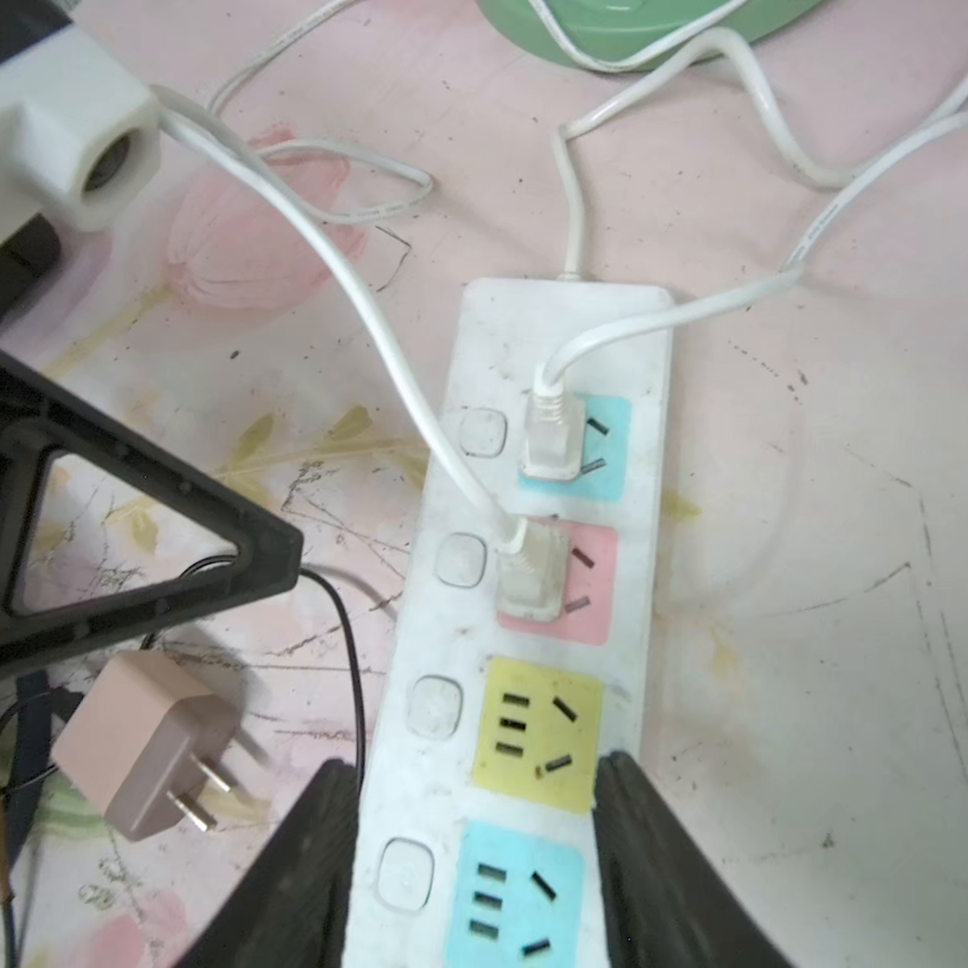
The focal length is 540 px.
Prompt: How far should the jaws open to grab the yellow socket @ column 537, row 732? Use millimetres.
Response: 34 millimetres

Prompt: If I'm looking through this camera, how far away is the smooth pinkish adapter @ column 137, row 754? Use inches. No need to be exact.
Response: 7 inches

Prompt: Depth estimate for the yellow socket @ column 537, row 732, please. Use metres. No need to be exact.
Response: 0.16 metres

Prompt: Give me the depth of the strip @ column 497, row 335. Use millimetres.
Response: 202 millimetres

